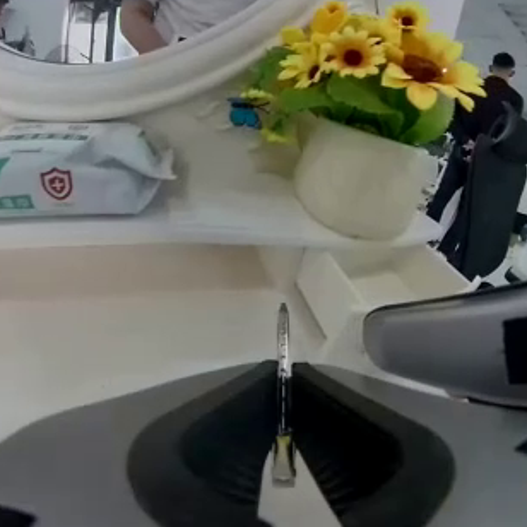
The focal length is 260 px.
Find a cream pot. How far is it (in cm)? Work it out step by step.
Position in the image: (358, 173)
Opposite edges: (342, 235), (371, 136)
Size in pixels = √((371 − 342)² + (235 − 136)²) = 103 px
Real size ≈ 7.7 cm
Distance = focal length × real size / size in pixels = 260 × 7.7 / 103 = 19.4 cm
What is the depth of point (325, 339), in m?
0.220
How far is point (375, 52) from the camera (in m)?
0.125
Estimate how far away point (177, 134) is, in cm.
23.2
